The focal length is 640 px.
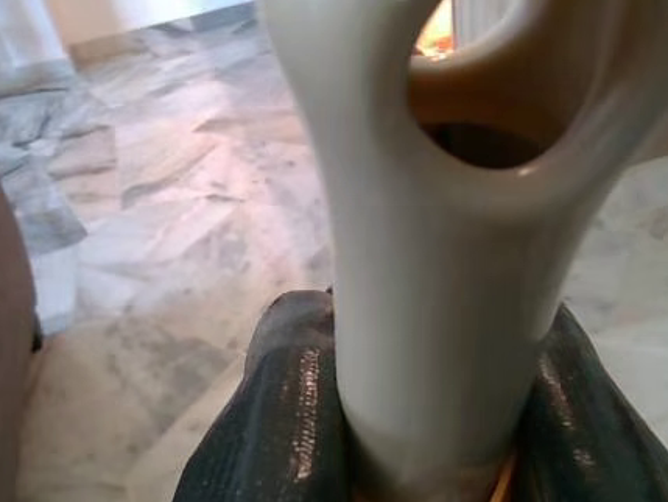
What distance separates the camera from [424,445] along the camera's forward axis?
0.062 meters

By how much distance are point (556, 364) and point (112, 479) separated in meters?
1.118

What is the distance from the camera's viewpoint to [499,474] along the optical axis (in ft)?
0.220

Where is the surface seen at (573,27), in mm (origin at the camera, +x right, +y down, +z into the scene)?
(24, -22, 64)

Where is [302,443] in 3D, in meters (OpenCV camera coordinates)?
(-0.003, 0.019, 0.061)

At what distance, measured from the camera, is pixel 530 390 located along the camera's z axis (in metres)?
0.065

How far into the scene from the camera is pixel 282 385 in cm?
6.8

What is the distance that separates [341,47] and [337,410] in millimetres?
36

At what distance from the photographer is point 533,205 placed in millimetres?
61

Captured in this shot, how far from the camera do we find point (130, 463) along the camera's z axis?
1.074 metres

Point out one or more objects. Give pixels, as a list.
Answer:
- brush handle (442, 217)

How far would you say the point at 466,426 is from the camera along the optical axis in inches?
2.41

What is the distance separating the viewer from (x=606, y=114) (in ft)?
0.202
